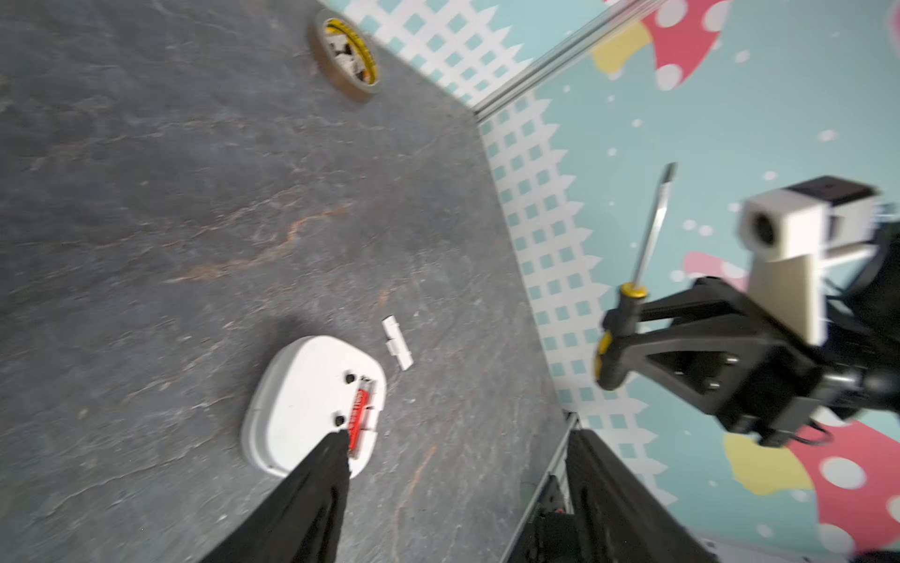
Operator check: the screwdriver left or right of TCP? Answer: right
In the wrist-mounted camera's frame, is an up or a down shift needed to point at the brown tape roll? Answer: up
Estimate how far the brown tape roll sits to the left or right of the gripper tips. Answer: 134 mm to the left
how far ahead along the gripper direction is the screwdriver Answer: approx. 110 mm
